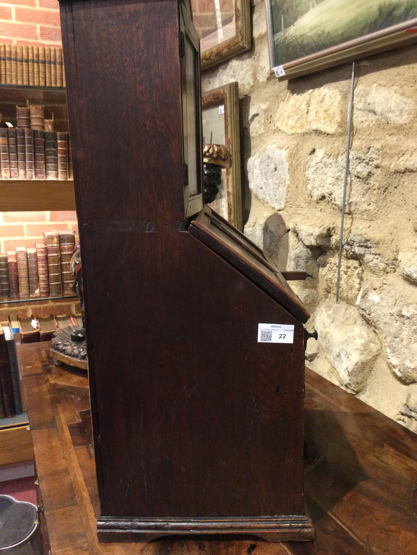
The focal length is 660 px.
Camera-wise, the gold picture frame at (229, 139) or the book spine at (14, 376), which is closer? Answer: The gold picture frame.
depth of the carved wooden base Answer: 1.04 meters.
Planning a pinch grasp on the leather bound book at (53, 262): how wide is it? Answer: 0.04 meters.
